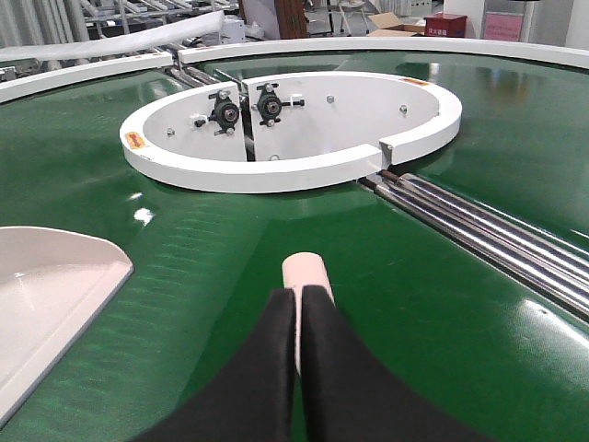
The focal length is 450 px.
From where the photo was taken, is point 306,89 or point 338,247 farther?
point 306,89

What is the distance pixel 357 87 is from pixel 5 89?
0.898 metres

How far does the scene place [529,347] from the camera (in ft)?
1.246

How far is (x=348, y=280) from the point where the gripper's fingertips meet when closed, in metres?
0.356

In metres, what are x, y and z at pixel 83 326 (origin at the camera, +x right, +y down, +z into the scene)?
(-0.200, 0.114, 0.428)

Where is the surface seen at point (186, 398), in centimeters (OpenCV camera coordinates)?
(-8.6, 15.0, 35.4)

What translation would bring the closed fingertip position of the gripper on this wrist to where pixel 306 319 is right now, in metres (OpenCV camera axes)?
(0.002, -0.004, -0.016)

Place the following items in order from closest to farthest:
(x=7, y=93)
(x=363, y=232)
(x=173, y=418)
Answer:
(x=173, y=418), (x=363, y=232), (x=7, y=93)

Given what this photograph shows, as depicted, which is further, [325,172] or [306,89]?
[306,89]

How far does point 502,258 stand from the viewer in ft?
1.612

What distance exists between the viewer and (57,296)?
46.9 centimetres

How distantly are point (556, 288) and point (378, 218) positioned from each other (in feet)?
0.679

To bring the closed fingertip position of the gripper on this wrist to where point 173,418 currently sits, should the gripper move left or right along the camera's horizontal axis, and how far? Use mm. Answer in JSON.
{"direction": "left", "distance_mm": 17}

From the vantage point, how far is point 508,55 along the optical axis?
1.386m

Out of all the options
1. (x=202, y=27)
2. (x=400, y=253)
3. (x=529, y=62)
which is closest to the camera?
(x=400, y=253)

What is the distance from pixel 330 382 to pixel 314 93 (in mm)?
1105

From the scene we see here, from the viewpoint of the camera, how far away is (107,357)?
0.394 m

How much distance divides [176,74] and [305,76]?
475 millimetres

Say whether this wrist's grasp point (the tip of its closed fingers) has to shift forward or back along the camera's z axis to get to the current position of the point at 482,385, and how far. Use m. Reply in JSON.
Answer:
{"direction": "forward", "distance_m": 0.230}

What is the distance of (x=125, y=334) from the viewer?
16.43 inches

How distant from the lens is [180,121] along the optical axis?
3.235 ft

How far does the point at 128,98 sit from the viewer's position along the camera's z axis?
1156 mm

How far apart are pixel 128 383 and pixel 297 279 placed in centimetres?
16.0

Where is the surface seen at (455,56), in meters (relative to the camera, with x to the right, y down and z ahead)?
(0.491, -0.464, 1.436)

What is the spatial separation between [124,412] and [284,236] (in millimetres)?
261

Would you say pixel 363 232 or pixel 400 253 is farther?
pixel 363 232

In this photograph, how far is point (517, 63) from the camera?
1.291 m
